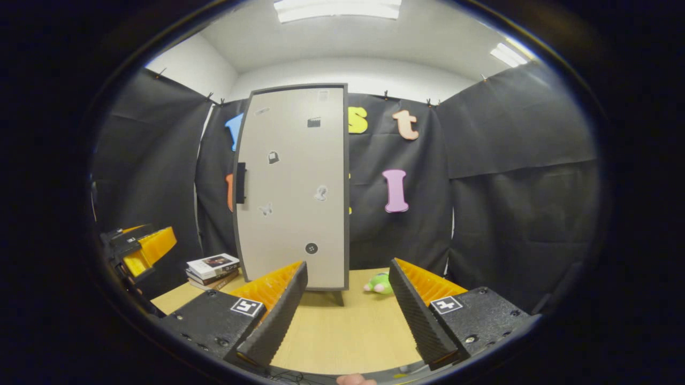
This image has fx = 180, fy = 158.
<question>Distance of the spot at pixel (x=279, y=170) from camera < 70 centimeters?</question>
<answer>yes</answer>
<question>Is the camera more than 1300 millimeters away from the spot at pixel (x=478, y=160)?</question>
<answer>no</answer>
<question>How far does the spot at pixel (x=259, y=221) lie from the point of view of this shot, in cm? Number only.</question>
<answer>51</answer>
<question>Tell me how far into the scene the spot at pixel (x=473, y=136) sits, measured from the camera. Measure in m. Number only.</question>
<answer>0.81</answer>
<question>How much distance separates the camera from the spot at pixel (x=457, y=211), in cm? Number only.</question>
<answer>100</answer>
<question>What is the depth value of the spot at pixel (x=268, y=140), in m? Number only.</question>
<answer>0.51</answer>
